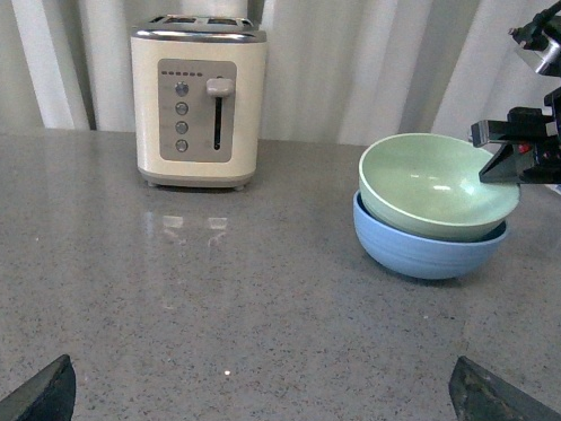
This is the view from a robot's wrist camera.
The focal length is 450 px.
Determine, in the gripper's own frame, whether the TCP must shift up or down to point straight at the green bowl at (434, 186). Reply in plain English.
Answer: In gripper coordinates, pointing straight at the green bowl at (434, 186) requires the gripper to move down.
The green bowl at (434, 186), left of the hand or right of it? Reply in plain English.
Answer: Horizontally, the green bowl at (434, 186) is offset from the gripper to the right.
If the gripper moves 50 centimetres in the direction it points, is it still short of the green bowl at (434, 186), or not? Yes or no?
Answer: No.
